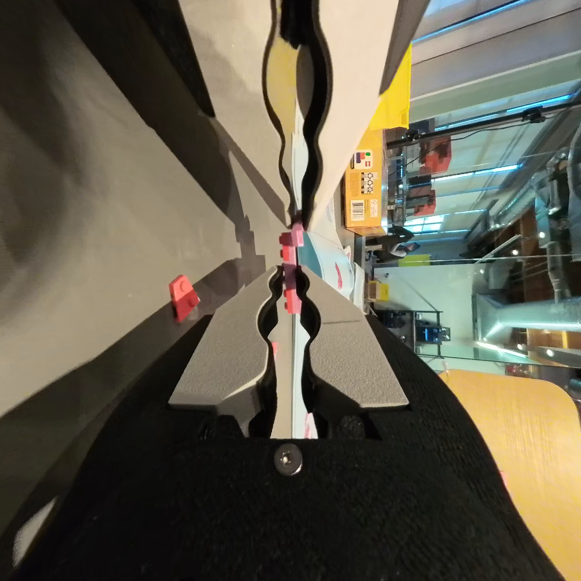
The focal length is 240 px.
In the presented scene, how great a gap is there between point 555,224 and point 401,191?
2.09 m

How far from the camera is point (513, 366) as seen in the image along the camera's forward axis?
13.002ft

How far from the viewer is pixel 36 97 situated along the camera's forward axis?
7.0 centimetres

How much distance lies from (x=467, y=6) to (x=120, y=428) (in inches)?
151.96

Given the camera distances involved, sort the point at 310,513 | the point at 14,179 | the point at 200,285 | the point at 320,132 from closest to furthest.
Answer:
the point at 310,513
the point at 14,179
the point at 320,132
the point at 200,285

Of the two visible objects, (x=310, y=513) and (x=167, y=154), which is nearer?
(x=310, y=513)

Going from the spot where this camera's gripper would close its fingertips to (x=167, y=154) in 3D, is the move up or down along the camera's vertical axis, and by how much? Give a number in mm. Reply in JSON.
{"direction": "up", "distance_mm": 47}

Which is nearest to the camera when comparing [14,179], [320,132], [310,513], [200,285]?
[310,513]

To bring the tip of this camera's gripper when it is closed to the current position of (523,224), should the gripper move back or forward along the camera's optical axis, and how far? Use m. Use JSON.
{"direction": "forward", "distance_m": 4.316}

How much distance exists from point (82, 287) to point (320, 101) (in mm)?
105

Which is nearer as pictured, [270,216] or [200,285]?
[200,285]

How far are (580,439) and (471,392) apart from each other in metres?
0.17

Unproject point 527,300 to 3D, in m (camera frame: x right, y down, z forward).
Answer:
(4.468, 0.191, 4.594)

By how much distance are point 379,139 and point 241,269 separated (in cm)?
36.8

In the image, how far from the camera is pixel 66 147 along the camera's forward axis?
0.250ft

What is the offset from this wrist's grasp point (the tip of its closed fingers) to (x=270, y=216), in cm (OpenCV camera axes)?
(-1.6, -4.5, 4.0)

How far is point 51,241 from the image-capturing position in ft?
0.24

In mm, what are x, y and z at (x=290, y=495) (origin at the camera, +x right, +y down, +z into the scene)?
(0, 38, 45)

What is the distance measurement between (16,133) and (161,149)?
4.8 centimetres

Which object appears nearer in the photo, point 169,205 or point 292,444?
point 292,444

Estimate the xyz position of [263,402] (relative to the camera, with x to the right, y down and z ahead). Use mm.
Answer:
(-8, 34, 74)

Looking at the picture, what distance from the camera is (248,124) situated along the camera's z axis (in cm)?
8.7

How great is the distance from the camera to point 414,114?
2949mm

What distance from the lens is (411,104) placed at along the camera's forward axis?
290.7 cm

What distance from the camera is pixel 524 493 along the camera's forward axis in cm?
39.8

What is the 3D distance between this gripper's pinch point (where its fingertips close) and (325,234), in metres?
0.14

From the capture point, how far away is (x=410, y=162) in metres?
3.18
